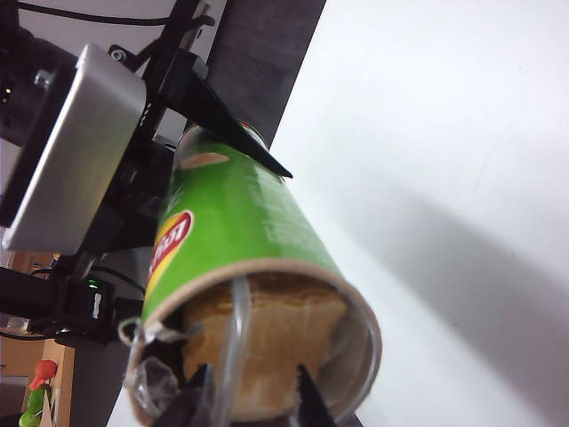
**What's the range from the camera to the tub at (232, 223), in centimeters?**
roughly 12.9 centimeters

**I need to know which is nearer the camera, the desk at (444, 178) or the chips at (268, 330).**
the chips

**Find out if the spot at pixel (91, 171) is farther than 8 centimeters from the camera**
yes

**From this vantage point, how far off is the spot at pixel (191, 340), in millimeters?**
roughly 112 millimeters

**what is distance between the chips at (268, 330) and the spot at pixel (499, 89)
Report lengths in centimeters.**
roughly 26.0 centimeters

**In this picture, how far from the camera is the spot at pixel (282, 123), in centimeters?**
roughly 57.0 centimeters

